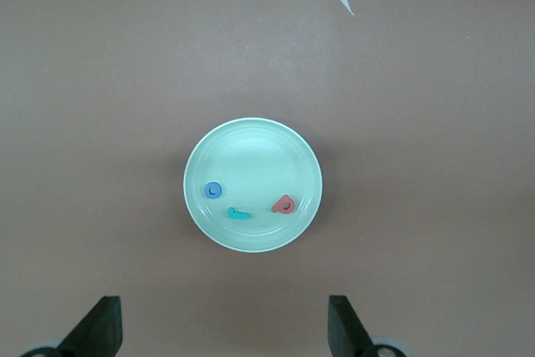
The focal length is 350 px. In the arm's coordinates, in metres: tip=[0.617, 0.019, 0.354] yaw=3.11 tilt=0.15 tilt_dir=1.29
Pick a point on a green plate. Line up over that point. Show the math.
Green plate: pixel (260, 162)
Spot straight below the gripper: (249, 157)
Error right in the image ≈ 0.015 m
Error up in the image ≈ -0.009 m
Image right, in the arm's axes = (cos(yaw), sin(yaw)) = (cos(3.11), sin(3.11)) = (-1.000, 0.032)
Image up, in the arm's axes = (-sin(yaw), cos(yaw)) = (-0.032, -1.000)
Move = error right * image right + error up * image up = 0.015 * (-1.000, 0.032) + (-0.009) * (-0.032, -1.000) = (-0.015, 0.009) m
New position = tip + move = (0.617, 0.019) + (-0.015, 0.009) = (0.602, 0.028) m
Distance to move = sqrt((-0.015)^2 + 0.009^2) = 0.017 m
Lined up before moving (within 0.02 m)? 0.017 < 0.02, so yes
